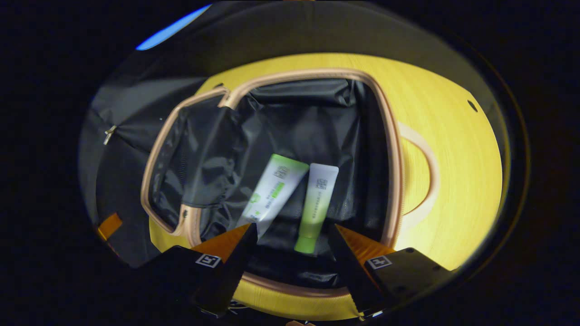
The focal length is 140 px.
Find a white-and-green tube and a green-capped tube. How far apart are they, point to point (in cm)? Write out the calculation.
White-and-green tube: pixel (273, 192), depth ≈ 17.4 cm
Green-capped tube: pixel (317, 203), depth ≈ 15.8 cm
Offset in the image plane ≈ 5.3 cm
Depth offset = 17.4 - 15.8 = 1.6 cm
Distance = √(offset in the image plane² + depth offset²) = √(5.3² + 1.6²) = 5.5 cm
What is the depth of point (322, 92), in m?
0.184
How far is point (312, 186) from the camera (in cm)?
16.8
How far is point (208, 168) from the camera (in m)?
0.172
